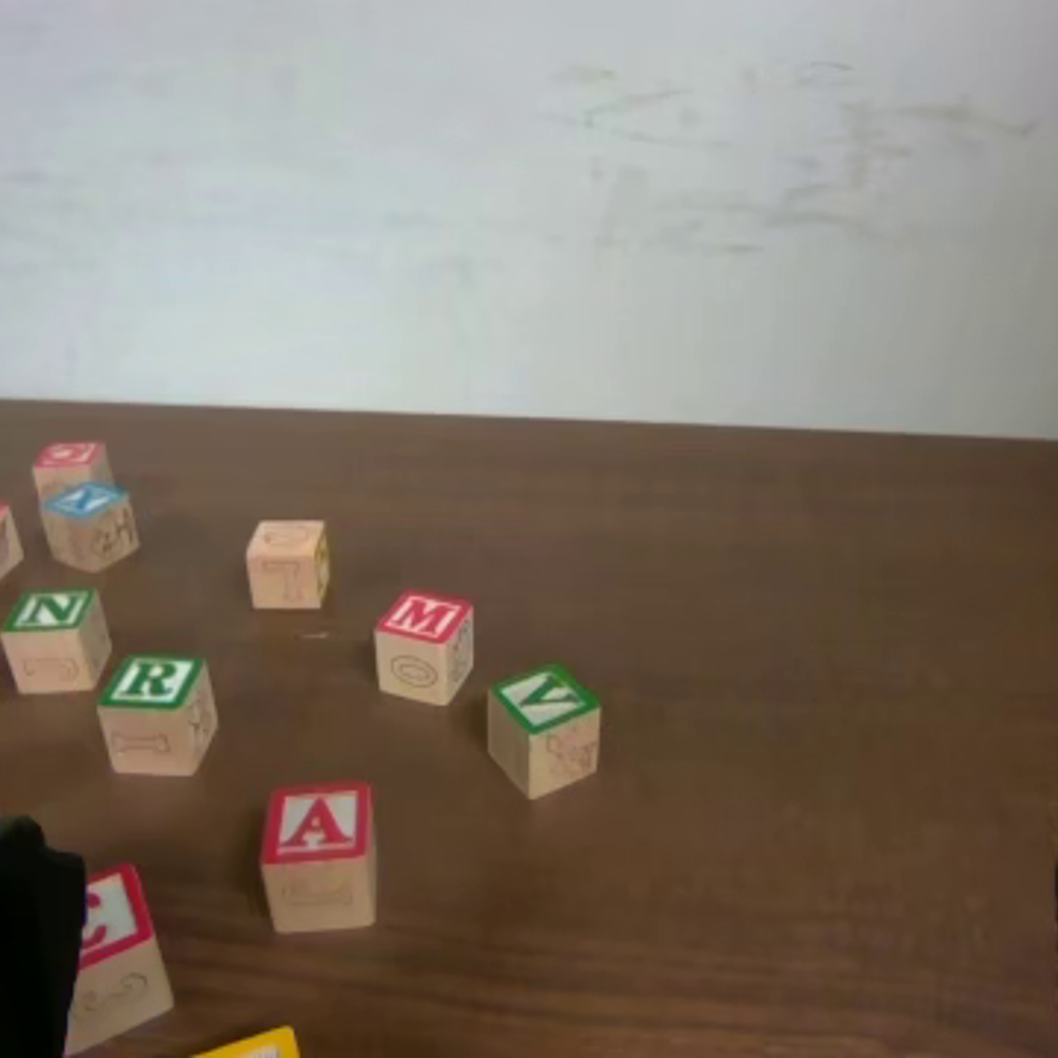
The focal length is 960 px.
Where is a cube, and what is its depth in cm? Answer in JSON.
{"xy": [545, 709], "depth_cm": 32.9}
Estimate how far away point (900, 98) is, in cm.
51.5
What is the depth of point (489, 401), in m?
0.624
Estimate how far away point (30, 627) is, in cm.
37.1
